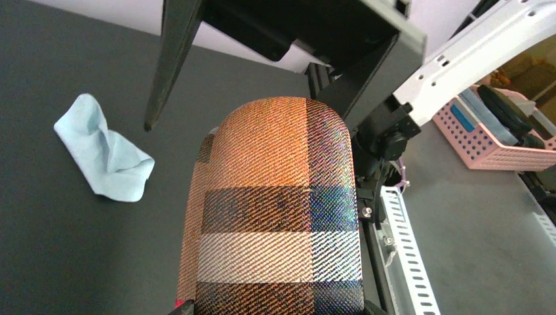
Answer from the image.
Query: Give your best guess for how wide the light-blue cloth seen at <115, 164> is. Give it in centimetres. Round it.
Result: Somewhere near 7 centimetres.
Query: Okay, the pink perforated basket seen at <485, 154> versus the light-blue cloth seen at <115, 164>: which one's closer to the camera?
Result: The nearer one is the light-blue cloth.
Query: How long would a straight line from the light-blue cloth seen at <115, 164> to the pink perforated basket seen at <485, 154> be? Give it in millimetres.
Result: roughly 658 millimetres
